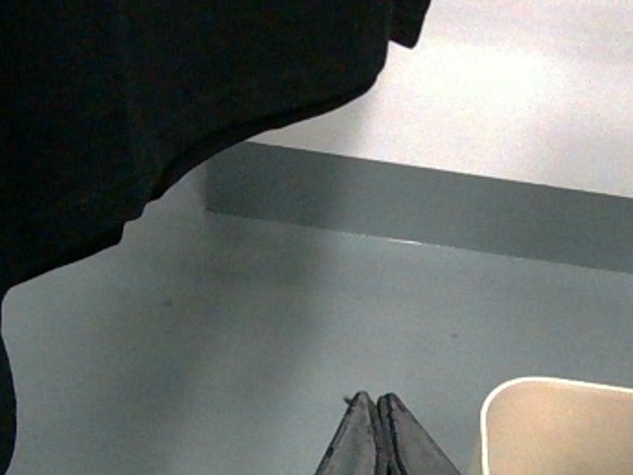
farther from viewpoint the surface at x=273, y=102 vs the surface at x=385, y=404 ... The surface at x=273, y=102
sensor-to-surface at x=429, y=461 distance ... 3.2 in
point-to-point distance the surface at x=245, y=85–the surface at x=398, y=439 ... 9.2 in
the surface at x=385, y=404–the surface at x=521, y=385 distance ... 15.6 in
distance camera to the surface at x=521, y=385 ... 18.3 in
